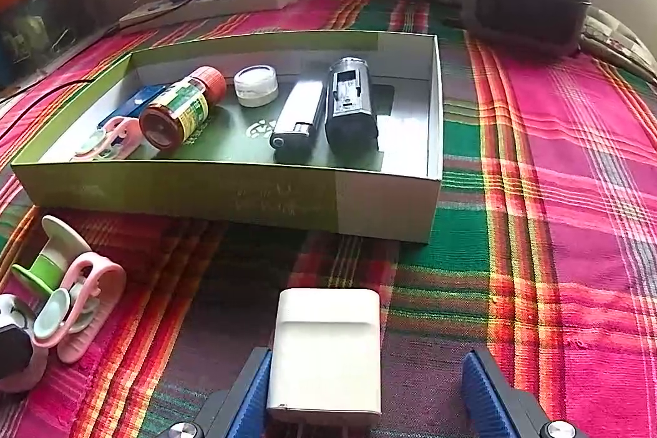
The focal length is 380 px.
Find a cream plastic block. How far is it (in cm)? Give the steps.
Location: (326, 342)
Endpoints: (272, 357), (380, 358)
Span in the image = sqrt((380 - 272)^2 + (358 - 357)^2) = 108 px
Real span: about 3.1 cm
Distance from the camera = focal length * real span / span in the image = 380 * 3.1 / 108 = 10.9 cm
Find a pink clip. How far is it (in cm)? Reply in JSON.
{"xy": [101, 286], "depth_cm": 12.9}
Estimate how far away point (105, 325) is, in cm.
13.3
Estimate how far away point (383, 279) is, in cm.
14.8
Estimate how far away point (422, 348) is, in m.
0.130
